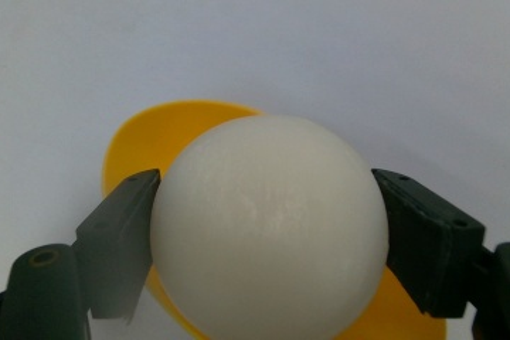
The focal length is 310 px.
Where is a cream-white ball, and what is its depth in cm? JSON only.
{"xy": [269, 225], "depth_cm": 7.0}
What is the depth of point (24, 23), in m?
0.219
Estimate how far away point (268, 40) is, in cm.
19.0
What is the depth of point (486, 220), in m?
0.145
